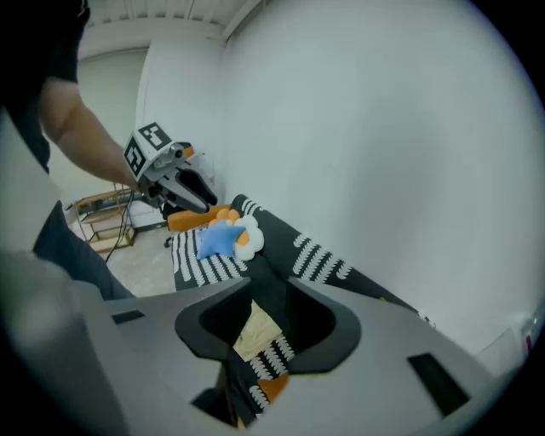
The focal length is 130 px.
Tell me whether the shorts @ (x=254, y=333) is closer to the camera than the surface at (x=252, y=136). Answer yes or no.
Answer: Yes.
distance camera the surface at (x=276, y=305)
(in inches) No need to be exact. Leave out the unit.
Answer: 23
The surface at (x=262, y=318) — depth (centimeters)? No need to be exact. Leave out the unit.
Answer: 48
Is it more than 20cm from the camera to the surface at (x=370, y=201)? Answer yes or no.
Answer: Yes.
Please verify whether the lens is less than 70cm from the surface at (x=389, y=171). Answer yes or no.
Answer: Yes.
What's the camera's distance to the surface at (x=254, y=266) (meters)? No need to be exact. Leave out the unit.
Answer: 0.78
